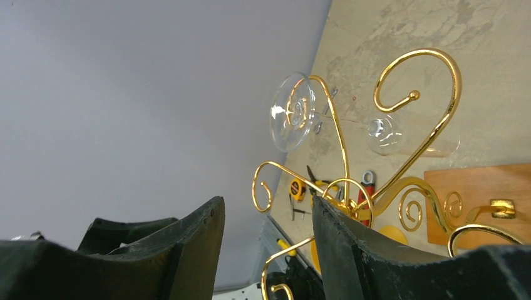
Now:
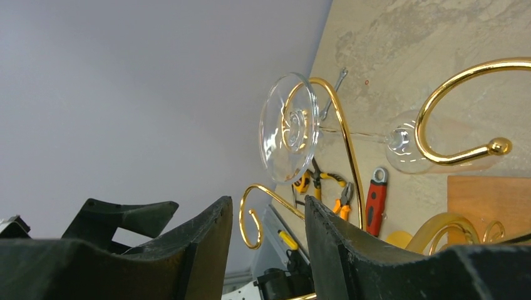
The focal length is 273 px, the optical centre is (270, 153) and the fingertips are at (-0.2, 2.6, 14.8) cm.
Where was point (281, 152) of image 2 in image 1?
[286, 129]
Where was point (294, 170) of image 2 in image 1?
[295, 142]
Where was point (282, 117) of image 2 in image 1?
[288, 103]
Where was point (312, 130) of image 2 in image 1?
[309, 113]
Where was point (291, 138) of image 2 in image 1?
[294, 119]
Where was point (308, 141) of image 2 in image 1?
[307, 121]
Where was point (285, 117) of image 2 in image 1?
[291, 103]
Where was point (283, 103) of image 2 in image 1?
[290, 93]
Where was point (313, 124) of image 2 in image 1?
[310, 109]
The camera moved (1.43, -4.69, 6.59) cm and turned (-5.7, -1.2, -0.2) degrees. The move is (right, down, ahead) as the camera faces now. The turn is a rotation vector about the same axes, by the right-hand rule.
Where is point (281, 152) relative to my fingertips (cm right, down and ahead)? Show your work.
Match in image 1: (286, 129)
Lens distortion: small
Without the rotation = (286, 129) rotated by (5.7, 1.2, 0.2) degrees = (292, 101)
Shift in y = 101 − 152 = -51 px
Pixels from centre = 101 − 153 = -52 px
Depth = (focal length × move down − pixels from centre × move ahead) ÷ shift = (273 × (-4.69) − (-52) × 6.59) ÷ (-51) = (-1280.37 − (-342.68)) ÷ (-51) = -937.69 ÷ (-51) = 18.4 cm
Right of the camera = (x − centre x) × depth ÷ focal length = (281 − 270) × 18.4 ÷ 273 = 0.7 cm
Down from the camera = (y − centre y) × depth ÷ focal length = (152 − 153) × 18.4 ÷ 273 = -0.1 cm
Offset = (right, down, depth) − fingertips = (0.7, -0.1, 18.4) − (-0.2, 2.6, 14.8) = (0.9, -2.7, 3.6) cm
Between the fingers? no
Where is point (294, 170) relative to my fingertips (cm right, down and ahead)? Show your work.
Match in image 1: (295, 142)
Lens distortion: small
Without the rotation = (295, 142) rotated by (5.7, 1.2, 0.2) degrees = (301, 115)
Shift in y = 115 − 170 = -55 px
Pixels from centre = 115 − 153 = -38 px
Depth = (focal length × move down − pixels from centre × move ahead) ÷ shift = (273 × (-4.69) − (-38) × 6.59) ÷ (-55) = (-1280.37 − (-250.42)) ÷ (-55) = -1029.95 ÷ (-55) = 18.7 cm
Right of the camera = (x − centre x) × depth ÷ focal length = (294 − 270) × 18.7 ÷ 273 = 1.6 cm
Down from the camera = (y − centre y) × depth ÷ focal length = (170 − 153) × 18.7 ÷ 273 = 1.2 cm
Offset = (right, down, depth) − fingertips = (1.6, 1.2, 18.7) − (-0.2, 2.6, 14.8) = (1.8, -1.4, 3.9) cm
Between the fingers? no
